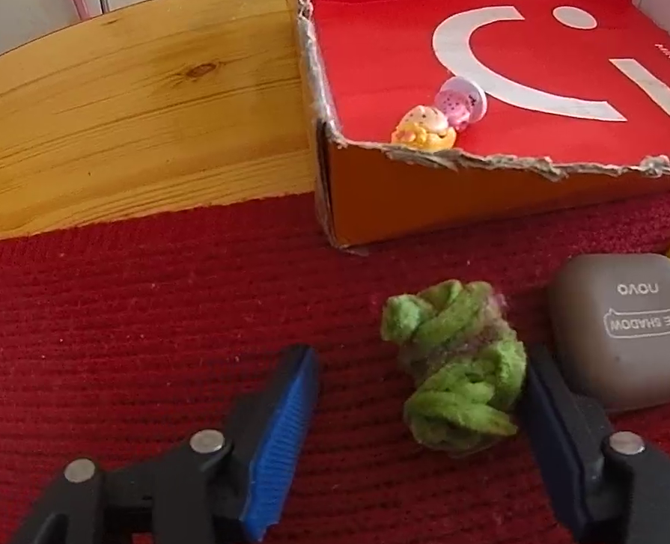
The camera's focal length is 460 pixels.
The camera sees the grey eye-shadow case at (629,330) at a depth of 103 millimeters.
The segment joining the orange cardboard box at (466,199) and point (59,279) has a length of 148 millimeters.
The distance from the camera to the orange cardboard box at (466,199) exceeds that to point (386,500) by 23 millimeters.
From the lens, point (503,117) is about 180 millimeters away.
